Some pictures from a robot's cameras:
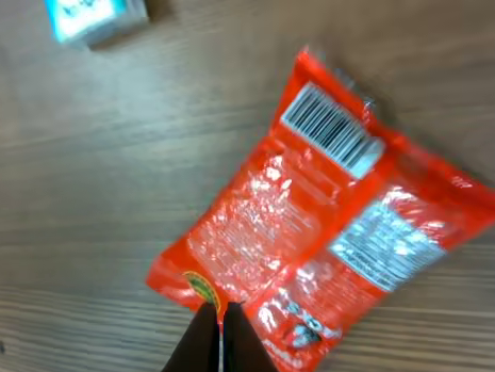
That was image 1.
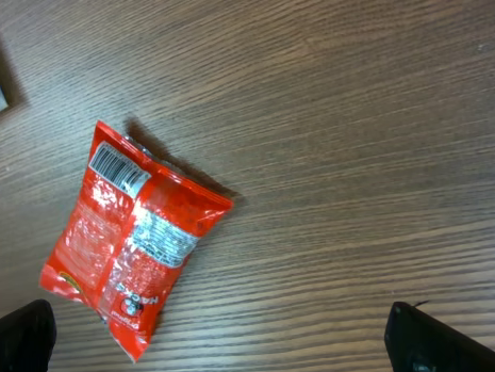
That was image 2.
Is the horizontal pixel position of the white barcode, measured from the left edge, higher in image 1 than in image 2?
yes
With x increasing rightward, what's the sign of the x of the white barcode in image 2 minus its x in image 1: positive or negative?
negative
